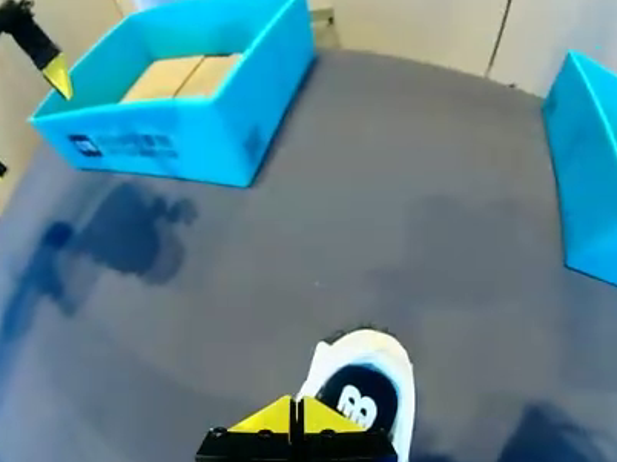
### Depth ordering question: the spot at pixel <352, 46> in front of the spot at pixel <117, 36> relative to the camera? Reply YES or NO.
NO

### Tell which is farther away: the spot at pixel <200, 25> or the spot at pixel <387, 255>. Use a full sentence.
In terms of distance to the camera, between the spot at pixel <200, 25> and the spot at pixel <387, 255> the larger belongs to the spot at pixel <200, 25>.

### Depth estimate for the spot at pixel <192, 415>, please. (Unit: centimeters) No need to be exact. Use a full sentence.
Looking through the camera, the spot at pixel <192, 415> is about 27 centimeters away.

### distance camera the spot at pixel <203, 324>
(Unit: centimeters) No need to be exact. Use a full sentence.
The scene depth at the spot at pixel <203, 324> is 32 centimeters.

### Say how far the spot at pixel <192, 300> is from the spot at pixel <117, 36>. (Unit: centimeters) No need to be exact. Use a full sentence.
The vector from the spot at pixel <192, 300> to the spot at pixel <117, 36> has a length of 54 centimeters.

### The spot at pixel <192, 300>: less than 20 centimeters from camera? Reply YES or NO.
NO

